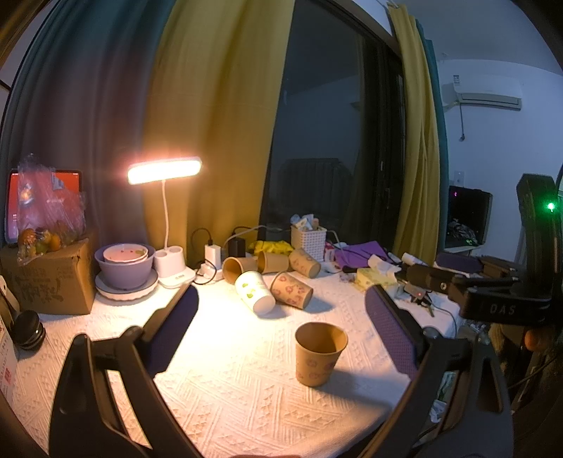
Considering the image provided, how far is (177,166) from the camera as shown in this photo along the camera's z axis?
380 millimetres

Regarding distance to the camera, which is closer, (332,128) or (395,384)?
(395,384)

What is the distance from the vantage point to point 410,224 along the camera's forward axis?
112.3 cm

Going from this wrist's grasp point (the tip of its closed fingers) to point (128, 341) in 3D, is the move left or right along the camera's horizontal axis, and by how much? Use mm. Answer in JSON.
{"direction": "left", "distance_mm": 57}

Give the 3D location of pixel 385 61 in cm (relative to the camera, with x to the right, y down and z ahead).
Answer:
(72.1, -114.9, 101.3)

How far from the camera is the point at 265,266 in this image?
0.609 m

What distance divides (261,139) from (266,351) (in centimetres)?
54.3

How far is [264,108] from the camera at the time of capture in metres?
0.554

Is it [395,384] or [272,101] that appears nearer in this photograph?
[395,384]

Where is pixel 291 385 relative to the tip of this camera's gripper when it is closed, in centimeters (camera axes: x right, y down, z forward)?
(1.6, 19.3, 12.1)

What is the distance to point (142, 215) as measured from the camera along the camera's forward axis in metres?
0.477

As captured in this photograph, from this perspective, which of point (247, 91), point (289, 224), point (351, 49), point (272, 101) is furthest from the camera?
point (351, 49)

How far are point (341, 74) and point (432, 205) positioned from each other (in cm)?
101.3

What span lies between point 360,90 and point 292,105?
2.199 ft

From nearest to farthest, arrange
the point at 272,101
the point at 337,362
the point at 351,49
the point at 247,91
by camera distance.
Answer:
the point at 337,362
the point at 247,91
the point at 272,101
the point at 351,49

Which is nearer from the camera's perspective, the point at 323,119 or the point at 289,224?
the point at 289,224

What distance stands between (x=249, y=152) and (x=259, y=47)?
343 millimetres

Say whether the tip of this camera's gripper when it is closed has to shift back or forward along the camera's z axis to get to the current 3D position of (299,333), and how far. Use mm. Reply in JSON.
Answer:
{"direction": "forward", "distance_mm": 144}

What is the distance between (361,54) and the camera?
1.125 meters

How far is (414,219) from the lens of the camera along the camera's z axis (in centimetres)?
110.3

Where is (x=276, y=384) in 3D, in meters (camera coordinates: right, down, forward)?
(-0.006, 0.226, 0.252)

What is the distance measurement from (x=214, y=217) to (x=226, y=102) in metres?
0.340

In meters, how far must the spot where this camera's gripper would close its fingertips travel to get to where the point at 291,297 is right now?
0.340

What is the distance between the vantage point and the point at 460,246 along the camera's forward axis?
1109 mm

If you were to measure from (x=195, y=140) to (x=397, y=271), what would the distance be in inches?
25.18

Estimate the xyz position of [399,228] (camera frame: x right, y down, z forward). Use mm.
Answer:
(716, 2, 1150)

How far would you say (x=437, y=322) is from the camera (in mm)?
374
